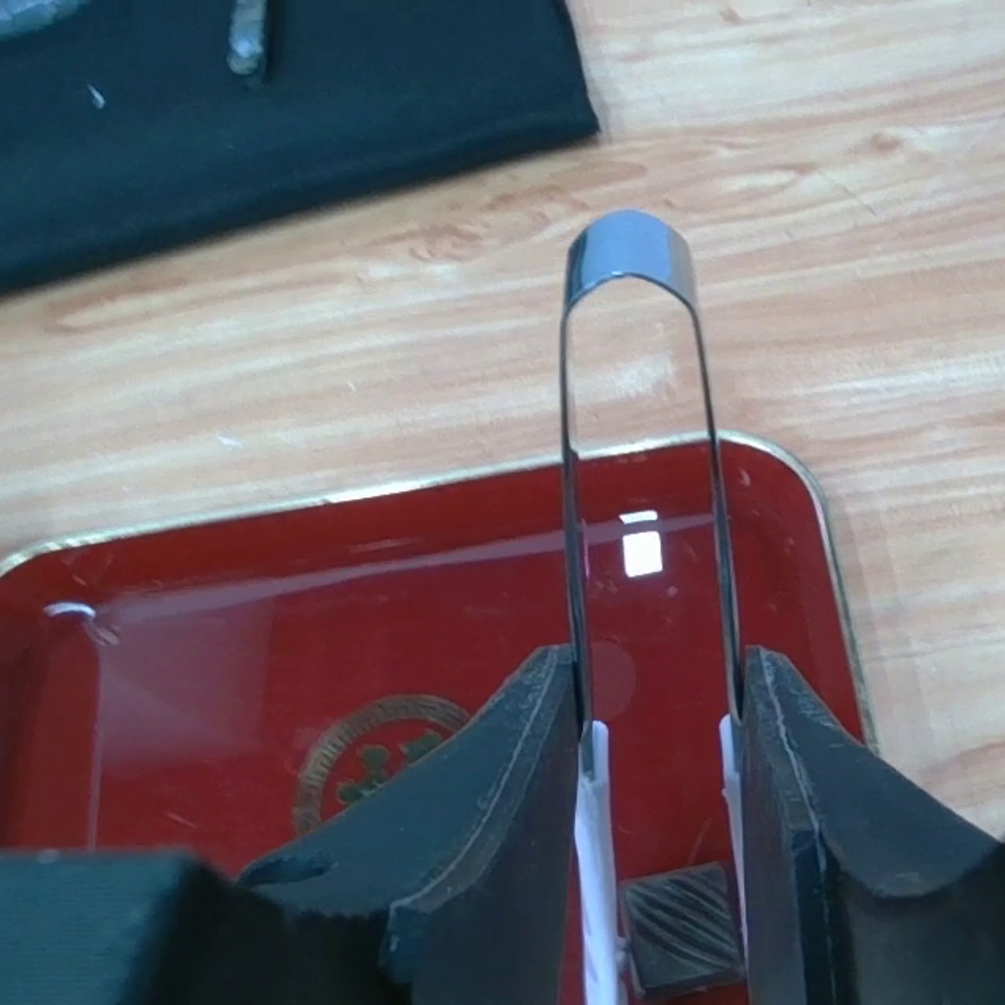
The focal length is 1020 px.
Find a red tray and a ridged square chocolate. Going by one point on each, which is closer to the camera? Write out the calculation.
Red tray: pixel (180, 664), depth ~ 28.3 cm
Ridged square chocolate: pixel (683, 925), depth ~ 22.8 cm
Comparison: 22.8 < 28.3
Answer: ridged square chocolate
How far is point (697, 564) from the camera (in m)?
0.278
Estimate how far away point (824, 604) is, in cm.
25.8
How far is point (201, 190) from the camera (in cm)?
34.6
